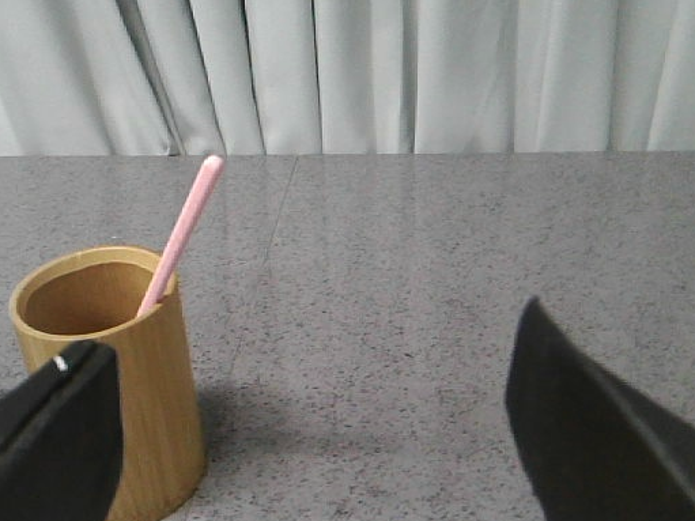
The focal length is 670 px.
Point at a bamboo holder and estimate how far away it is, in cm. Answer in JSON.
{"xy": [85, 295], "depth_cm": 37.3}
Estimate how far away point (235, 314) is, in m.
0.528
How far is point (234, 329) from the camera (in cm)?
51.0
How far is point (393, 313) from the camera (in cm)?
51.7
